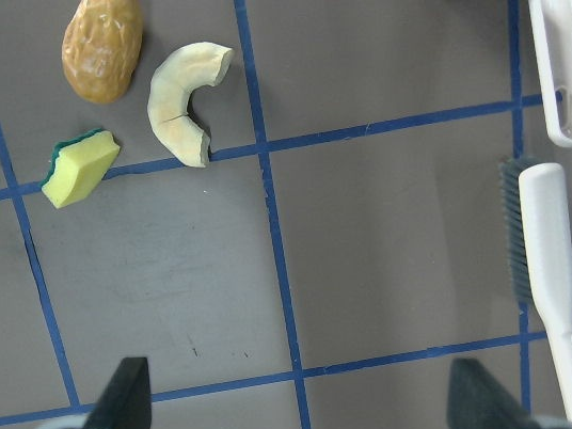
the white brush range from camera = 0.43 m
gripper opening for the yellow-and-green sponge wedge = 0.05 m
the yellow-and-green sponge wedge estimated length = 0.08 m
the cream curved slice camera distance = 0.43 m
